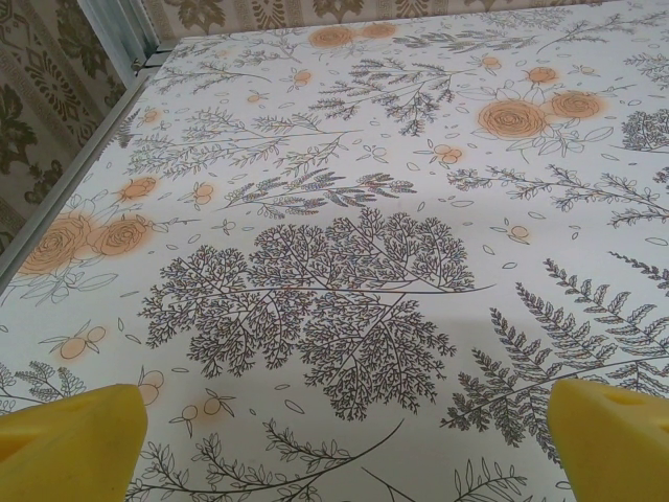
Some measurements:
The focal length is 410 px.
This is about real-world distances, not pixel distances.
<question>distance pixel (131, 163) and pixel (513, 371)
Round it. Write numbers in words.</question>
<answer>Twenty-six centimetres</answer>
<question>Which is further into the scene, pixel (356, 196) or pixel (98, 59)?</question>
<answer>Pixel (98, 59)</answer>
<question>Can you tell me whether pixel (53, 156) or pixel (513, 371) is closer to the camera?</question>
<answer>Pixel (513, 371)</answer>
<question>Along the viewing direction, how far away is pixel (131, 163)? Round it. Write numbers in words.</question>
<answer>Twenty-seven centimetres</answer>
